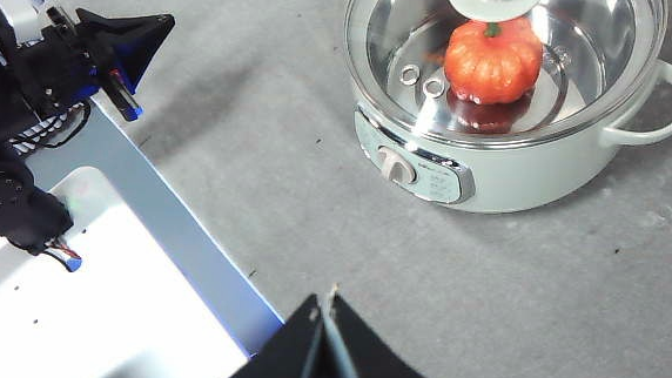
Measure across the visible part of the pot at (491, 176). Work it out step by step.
Actual size ≈ 22.2 cm
Opposite edges: (350, 77), (658, 54)
Apparent size = sqrt((658 - 350)^2 + (77 - 54)^2) = 309 px
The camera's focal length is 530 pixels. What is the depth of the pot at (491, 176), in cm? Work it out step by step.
Depth = focal length * actual size / apparent size = 530 * 22.2 / 309 = 38.1 cm
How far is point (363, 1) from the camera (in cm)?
46.6
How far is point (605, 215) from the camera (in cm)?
47.1
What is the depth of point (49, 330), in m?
0.548
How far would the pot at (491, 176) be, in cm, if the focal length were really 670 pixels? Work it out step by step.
Depth = focal length * actual size / apparent size = 670 * 22.2 / 309 = 48.1 cm
